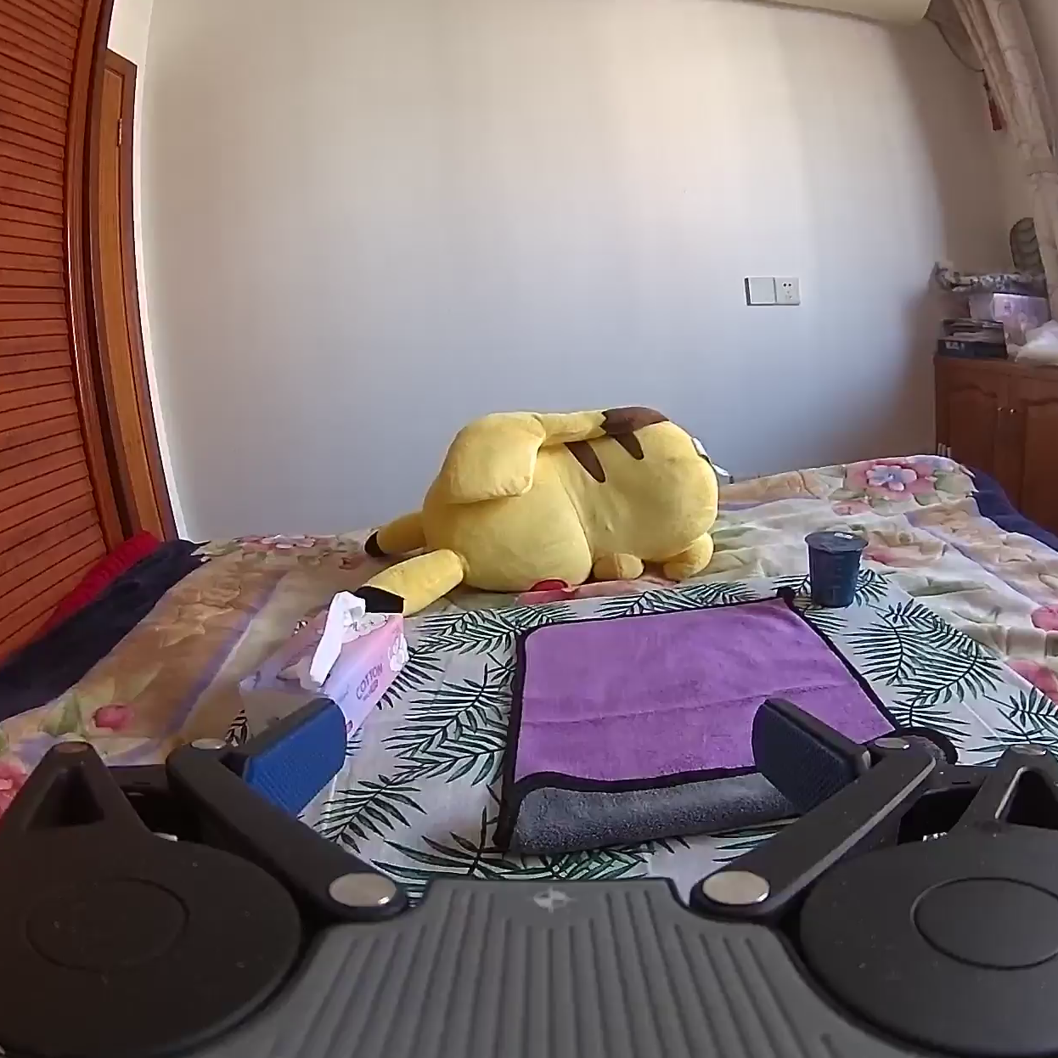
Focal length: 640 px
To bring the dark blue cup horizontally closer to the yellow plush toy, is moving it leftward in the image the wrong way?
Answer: no
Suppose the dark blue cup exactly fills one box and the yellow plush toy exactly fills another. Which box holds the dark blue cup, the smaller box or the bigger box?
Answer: the smaller box
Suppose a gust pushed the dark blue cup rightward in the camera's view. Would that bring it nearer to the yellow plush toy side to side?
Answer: no
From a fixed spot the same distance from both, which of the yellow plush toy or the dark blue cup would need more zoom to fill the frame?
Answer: the dark blue cup
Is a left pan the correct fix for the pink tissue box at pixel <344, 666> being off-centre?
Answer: yes
